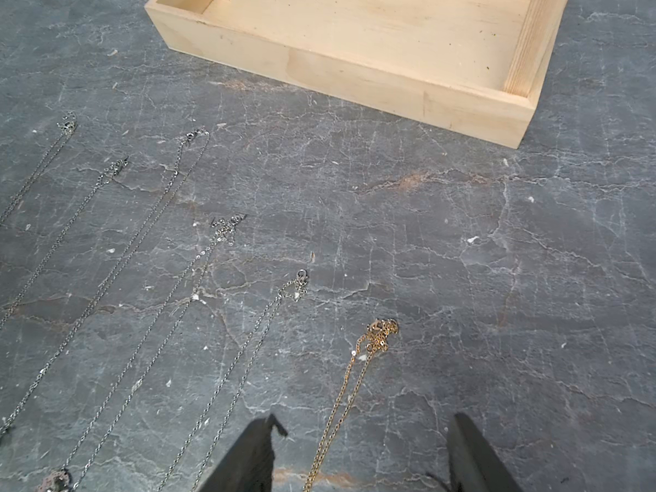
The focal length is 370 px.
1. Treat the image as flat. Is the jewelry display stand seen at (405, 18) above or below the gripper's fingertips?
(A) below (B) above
(B)
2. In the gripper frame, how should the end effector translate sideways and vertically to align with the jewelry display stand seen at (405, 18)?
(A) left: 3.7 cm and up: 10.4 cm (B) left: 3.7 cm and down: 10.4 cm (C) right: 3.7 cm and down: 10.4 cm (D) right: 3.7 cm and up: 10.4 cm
(D)
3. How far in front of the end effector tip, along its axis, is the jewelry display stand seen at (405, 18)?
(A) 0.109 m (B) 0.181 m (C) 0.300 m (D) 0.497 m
(C)
